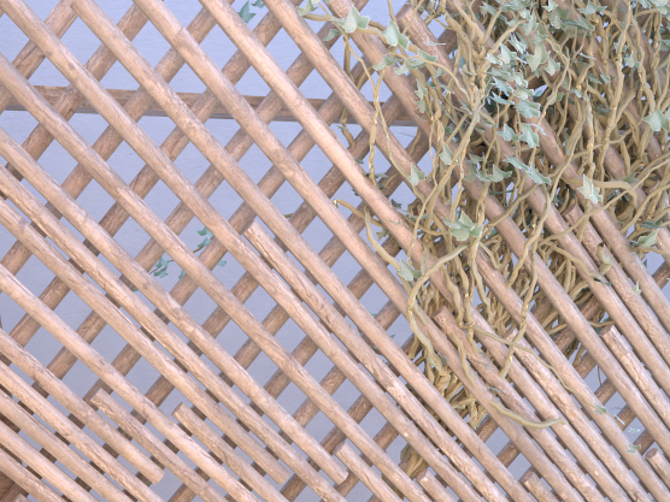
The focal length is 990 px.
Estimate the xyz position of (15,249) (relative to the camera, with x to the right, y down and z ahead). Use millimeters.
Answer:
(-538, 2, 1867)

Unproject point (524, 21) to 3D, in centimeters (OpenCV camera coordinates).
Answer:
(32, -35, 200)

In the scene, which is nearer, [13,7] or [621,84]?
[13,7]

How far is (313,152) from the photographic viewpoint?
3.46 metres

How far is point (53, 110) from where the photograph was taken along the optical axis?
1843 mm

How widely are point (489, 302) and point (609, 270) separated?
26cm

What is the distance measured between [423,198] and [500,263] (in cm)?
24

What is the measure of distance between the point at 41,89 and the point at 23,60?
0.06 metres

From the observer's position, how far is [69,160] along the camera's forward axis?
3.31 meters

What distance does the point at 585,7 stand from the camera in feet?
7.01

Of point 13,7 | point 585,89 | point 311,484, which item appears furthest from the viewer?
point 585,89

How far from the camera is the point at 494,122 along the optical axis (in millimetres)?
2031

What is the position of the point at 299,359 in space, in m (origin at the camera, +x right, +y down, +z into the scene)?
(-0.07, 0.19, 2.01)

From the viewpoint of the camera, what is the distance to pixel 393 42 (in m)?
1.93

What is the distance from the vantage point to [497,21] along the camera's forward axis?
2144mm

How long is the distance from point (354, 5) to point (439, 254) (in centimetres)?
42

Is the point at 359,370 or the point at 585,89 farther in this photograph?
the point at 585,89

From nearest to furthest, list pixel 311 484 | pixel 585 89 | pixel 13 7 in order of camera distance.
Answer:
pixel 13 7, pixel 311 484, pixel 585 89

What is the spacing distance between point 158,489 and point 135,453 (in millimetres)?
1535

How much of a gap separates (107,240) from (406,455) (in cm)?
70

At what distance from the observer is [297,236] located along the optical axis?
196 cm

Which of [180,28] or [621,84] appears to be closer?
[180,28]

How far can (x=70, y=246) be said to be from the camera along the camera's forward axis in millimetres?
1834
